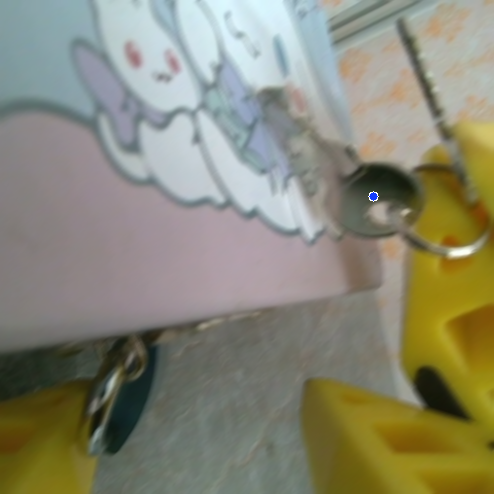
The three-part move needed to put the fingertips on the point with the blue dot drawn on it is 28 millimeters to the right, 50 millimeters up and 4 millimeters back.
